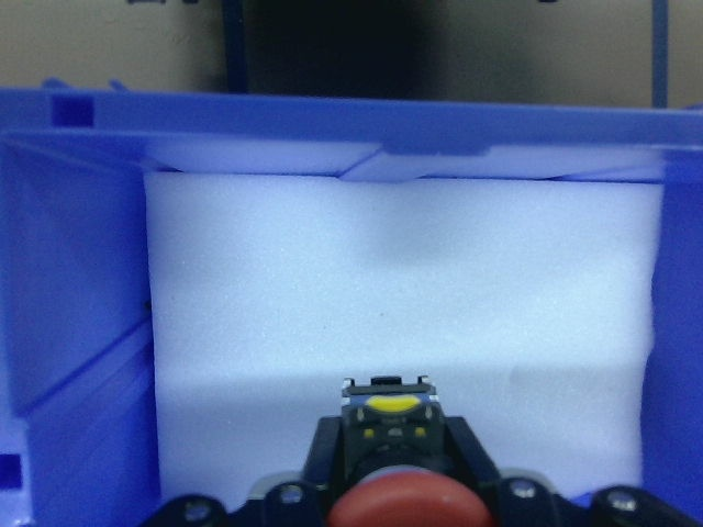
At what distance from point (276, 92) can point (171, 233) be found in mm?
92

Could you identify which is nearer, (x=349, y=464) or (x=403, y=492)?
(x=403, y=492)

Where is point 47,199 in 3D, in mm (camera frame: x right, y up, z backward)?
(-93, 20, -155)

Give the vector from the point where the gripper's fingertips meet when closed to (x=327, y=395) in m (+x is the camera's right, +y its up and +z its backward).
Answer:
(-0.025, -0.010, -0.101)

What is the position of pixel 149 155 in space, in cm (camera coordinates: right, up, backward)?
(-7.1, 3.8, -17.8)

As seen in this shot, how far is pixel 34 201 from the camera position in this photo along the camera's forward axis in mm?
147

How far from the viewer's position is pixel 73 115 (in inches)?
5.12

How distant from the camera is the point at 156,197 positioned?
0.240 metres

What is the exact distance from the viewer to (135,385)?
231 mm

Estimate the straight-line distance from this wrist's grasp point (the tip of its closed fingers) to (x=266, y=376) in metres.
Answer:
0.111

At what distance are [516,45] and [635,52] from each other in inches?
2.81

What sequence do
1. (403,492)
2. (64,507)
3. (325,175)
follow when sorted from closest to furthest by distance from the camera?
1. (403,492)
2. (64,507)
3. (325,175)

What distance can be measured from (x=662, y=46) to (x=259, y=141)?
0.888ft

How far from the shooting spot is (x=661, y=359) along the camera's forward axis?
27.3 centimetres

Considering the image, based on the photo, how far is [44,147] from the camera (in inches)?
5.79

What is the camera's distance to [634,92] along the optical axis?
0.293 meters

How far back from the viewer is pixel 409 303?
0.859ft

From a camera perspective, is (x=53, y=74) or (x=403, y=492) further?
(x=53, y=74)

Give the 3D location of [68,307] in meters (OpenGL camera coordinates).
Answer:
(-0.095, -0.015, -0.171)

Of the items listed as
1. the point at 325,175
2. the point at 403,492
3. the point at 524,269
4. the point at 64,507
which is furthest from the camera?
the point at 524,269

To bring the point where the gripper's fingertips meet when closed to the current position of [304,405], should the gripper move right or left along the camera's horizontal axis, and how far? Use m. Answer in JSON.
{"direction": "left", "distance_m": 0.037}

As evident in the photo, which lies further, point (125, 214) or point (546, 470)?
point (546, 470)

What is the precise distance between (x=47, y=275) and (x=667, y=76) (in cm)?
32.8

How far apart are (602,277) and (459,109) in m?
0.174

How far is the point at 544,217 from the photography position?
266mm

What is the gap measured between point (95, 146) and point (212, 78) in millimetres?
126

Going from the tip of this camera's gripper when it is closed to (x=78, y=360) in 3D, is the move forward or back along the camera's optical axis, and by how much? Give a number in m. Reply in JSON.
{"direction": "forward", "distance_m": 0.019}
